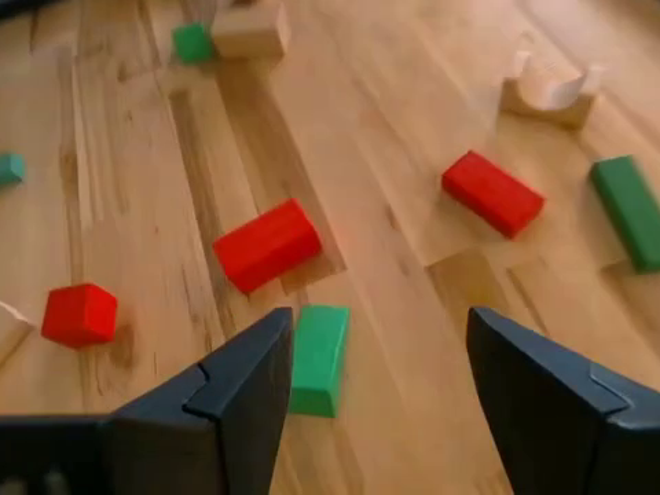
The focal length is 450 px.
true length of the red block near x=267, y=245 ... 6 cm.
object width the red block near x=267, y=245 ... 4 cm.
depth at the green block near x=318, y=359 ... 25 cm.
